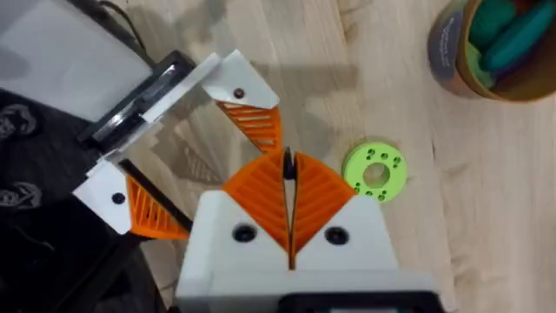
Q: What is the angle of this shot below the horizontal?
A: approximately 77°
